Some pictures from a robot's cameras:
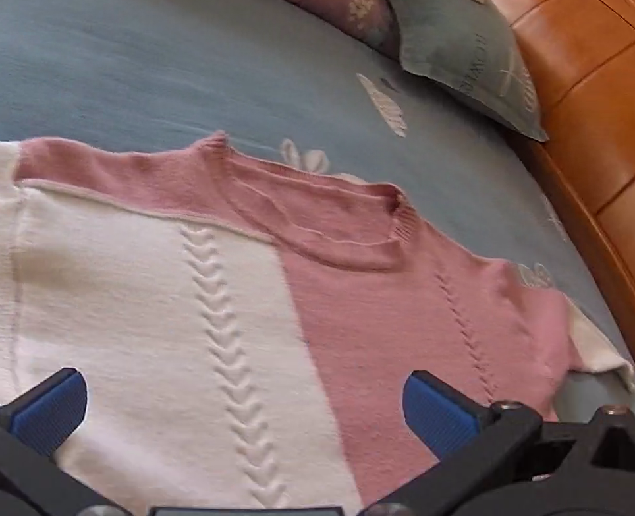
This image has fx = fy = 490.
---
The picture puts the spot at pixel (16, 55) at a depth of 28 cm.
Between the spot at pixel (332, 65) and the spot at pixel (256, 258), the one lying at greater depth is the spot at pixel (332, 65).
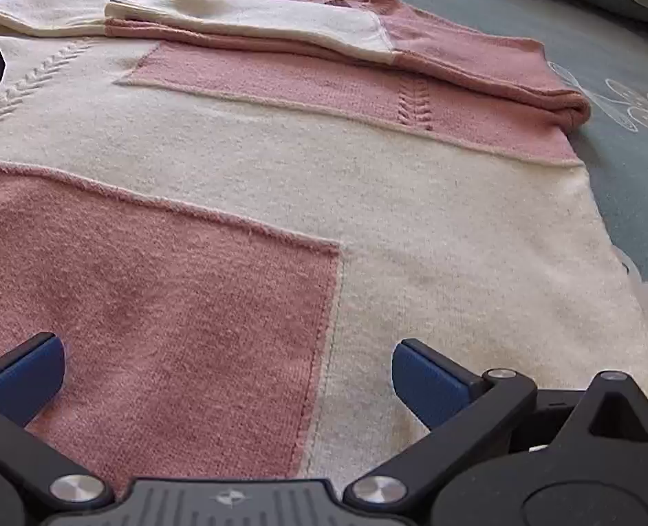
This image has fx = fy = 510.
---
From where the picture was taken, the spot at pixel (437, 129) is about 28 cm away.
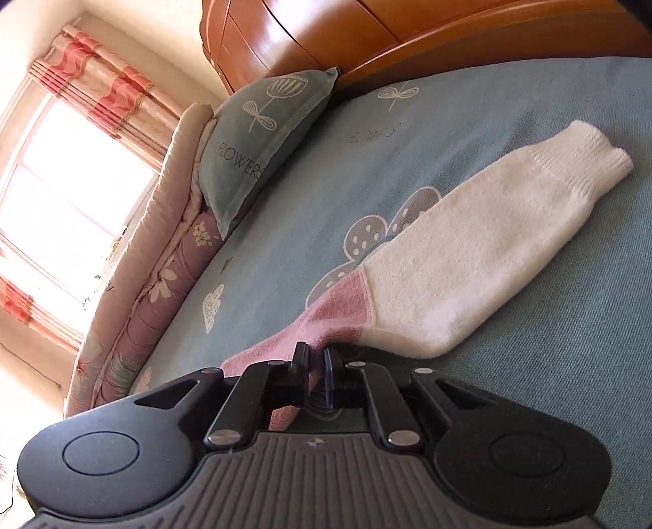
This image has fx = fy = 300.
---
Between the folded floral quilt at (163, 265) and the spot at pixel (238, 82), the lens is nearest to the folded floral quilt at (163, 265).
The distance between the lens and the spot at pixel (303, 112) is 57 cm.
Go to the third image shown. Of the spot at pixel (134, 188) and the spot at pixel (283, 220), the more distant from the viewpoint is the spot at pixel (134, 188).
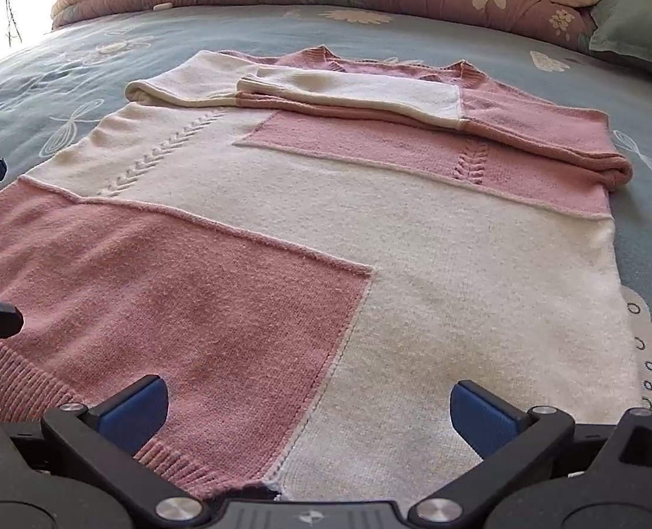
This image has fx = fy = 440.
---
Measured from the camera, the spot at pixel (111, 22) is 92 cm away.
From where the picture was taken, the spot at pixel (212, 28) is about 72 cm away.
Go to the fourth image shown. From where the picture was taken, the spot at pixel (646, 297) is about 21 cm away.
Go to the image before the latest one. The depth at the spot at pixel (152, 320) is 75 cm.
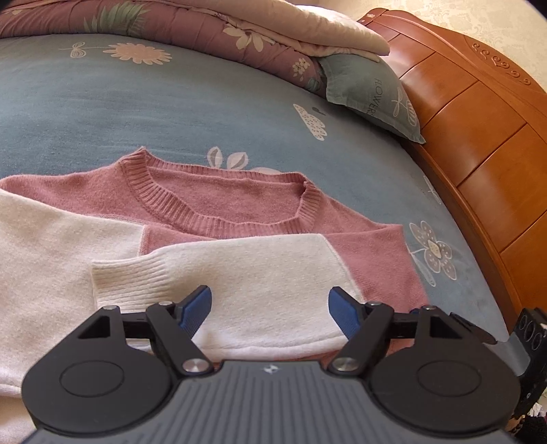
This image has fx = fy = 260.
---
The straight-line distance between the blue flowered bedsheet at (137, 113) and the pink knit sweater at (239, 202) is 18 cm.
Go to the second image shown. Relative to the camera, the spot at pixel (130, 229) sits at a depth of 19 cm.
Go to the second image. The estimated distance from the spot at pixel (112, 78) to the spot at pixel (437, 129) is 19 cm.
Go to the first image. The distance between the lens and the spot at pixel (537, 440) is 9 cm.
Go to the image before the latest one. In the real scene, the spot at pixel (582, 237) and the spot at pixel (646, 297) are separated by 6 cm, point to point.
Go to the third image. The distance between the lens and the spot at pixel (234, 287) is 48 cm.
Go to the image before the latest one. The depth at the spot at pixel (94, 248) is 24 cm.
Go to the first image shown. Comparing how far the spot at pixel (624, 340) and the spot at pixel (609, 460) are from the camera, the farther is the spot at pixel (624, 340).
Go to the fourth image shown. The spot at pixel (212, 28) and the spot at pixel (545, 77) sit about 58 cm from each other.
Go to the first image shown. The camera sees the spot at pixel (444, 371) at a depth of 35 cm.
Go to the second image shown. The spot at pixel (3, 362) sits 10 cm from the camera.
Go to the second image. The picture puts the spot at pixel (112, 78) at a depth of 27 cm.
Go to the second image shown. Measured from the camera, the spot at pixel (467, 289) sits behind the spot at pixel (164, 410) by 6 cm.
